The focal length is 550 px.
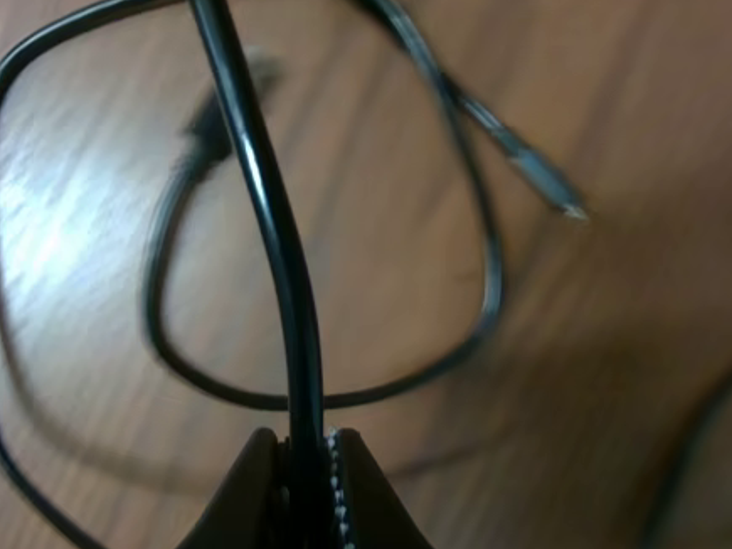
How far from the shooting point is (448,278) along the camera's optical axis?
0.599ft

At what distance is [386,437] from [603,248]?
95 mm

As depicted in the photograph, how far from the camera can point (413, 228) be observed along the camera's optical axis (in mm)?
180

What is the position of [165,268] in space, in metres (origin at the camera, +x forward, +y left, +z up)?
(0.171, 0.065, 0.002)

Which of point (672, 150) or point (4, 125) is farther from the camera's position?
point (672, 150)

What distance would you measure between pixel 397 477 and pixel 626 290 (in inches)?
3.85

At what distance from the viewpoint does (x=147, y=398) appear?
0.173m

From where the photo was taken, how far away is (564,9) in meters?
0.182

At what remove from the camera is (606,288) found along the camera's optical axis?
189mm

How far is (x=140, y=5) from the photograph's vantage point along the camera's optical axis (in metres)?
0.164

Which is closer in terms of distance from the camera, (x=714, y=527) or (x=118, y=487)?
(x=118, y=487)

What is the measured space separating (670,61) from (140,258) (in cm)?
18.3

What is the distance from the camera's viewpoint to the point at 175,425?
0.175m

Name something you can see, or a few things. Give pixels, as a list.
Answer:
- pinched black cable (268, 218)

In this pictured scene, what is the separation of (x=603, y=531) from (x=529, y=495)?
0.029 metres

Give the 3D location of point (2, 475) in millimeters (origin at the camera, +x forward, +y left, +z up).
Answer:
(168, 120, -67)

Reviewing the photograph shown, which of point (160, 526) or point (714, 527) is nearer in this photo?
point (160, 526)

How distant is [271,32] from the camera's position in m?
0.171
